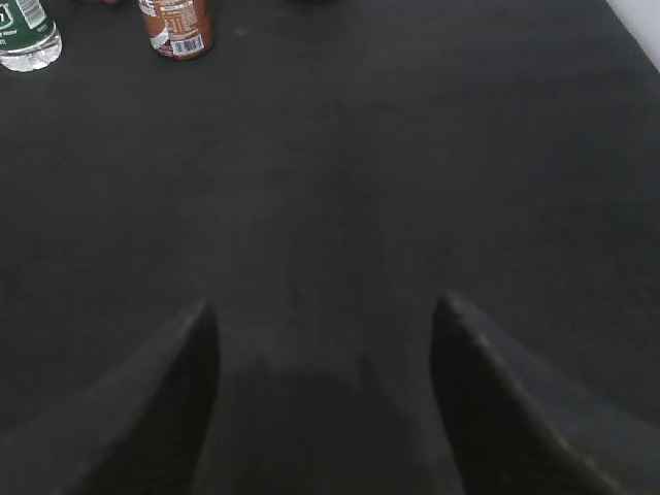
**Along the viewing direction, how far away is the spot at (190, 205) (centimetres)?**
31

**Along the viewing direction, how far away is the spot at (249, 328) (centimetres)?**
25

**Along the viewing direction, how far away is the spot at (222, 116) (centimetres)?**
36

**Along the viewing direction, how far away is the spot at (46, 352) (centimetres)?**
25

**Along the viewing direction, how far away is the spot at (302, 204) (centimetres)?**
30

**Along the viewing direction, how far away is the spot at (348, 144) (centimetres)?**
33

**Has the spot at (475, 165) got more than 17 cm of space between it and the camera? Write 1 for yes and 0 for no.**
1

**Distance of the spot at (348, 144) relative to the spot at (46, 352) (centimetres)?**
21

